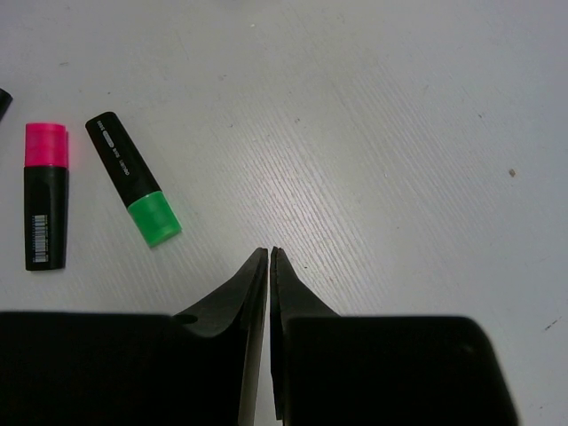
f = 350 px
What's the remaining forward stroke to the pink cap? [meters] about 0.116 m
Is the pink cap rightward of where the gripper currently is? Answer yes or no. no
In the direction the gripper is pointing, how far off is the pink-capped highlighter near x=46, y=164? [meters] about 0.099 m
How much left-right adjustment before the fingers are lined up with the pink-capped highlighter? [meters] 0.161 m left
